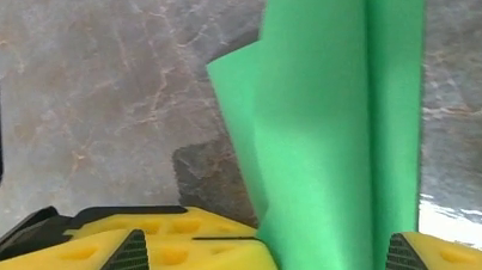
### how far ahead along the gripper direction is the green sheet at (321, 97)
24 mm forward.

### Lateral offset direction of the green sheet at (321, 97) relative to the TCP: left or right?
Easy: right.

